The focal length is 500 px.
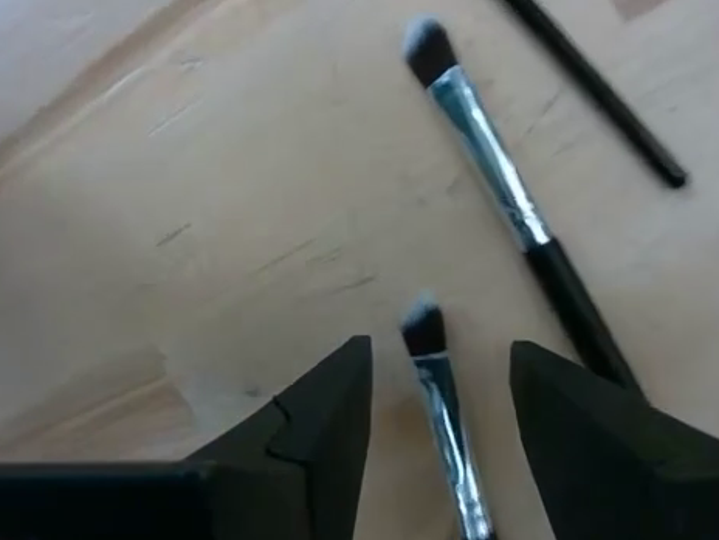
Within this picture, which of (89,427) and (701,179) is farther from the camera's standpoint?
(89,427)

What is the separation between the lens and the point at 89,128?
4.62 inches

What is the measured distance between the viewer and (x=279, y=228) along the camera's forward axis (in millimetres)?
112

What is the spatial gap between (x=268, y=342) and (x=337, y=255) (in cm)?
2.5

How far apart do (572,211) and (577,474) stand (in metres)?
0.054

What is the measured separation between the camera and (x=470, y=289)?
0.351ft

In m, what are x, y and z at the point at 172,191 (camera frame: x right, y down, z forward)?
(-0.041, -0.017, 0.115)

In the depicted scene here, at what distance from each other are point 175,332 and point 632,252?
102mm

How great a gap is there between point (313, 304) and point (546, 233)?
0.052 meters

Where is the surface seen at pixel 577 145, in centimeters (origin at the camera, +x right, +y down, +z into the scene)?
(4.6, -2.6, 10.2)

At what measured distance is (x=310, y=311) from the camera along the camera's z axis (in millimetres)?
112

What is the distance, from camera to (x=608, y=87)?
10.1 cm

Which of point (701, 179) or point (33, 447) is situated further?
point (33, 447)

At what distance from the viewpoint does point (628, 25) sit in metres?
0.100

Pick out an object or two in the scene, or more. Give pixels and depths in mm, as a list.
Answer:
- thin black brush (448, 415): 108 mm

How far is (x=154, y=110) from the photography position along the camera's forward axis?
0.377ft

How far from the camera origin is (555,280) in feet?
0.336
